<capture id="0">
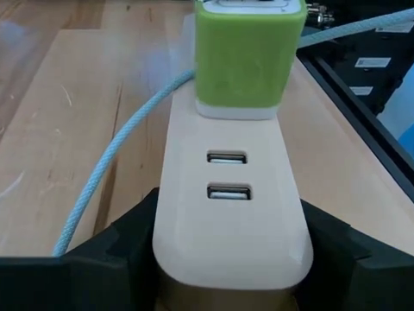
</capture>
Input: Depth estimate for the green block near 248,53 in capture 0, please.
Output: 3.8 inches
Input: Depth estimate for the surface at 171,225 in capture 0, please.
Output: 2.9 inches
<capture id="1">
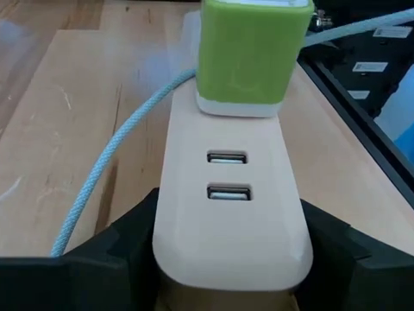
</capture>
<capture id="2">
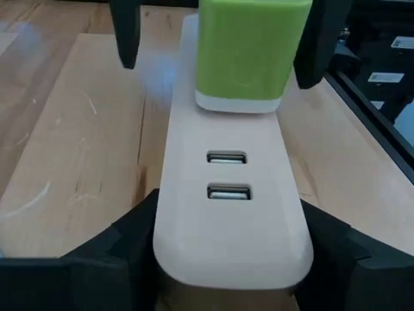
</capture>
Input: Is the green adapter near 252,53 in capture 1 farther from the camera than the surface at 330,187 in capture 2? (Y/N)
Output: N
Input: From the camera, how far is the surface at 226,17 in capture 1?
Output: 3.4 inches
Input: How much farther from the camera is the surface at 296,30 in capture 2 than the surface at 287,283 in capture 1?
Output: 0.9 inches
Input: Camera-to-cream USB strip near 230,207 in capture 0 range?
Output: 3.2 inches
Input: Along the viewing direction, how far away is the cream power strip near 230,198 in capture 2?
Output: 3.3 inches
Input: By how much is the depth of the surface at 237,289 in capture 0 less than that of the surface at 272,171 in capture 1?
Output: 0.9 inches
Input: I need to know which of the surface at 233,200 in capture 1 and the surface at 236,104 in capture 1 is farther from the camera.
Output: the surface at 236,104 in capture 1
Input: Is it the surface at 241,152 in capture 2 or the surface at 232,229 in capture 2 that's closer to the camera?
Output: the surface at 232,229 in capture 2
